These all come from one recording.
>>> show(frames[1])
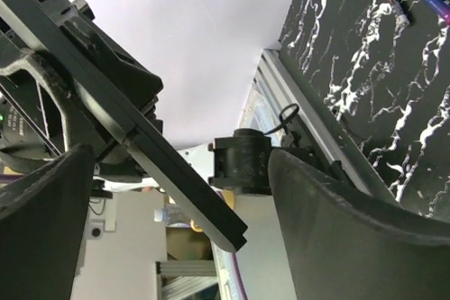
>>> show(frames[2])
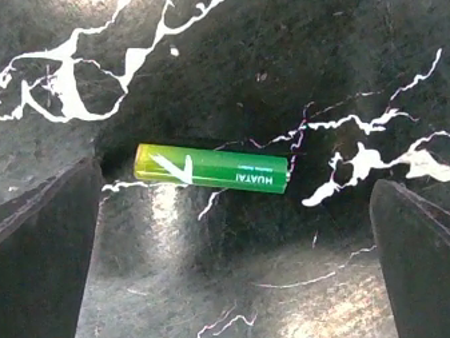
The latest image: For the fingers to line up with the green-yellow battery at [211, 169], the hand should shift 0.2 inches to the left.
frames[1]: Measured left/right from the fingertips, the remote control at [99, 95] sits 1.1 inches to the left.
